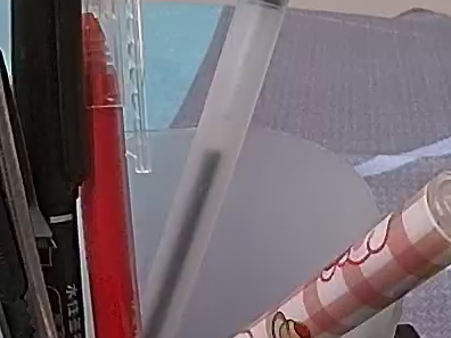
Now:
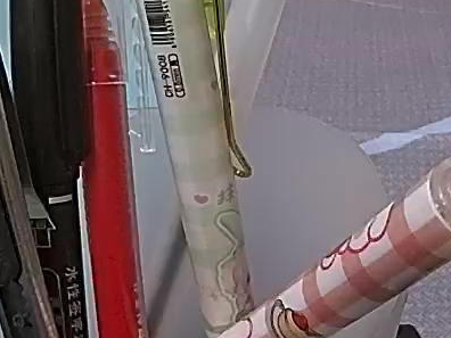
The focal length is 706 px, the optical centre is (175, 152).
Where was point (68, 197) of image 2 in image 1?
[69, 216]
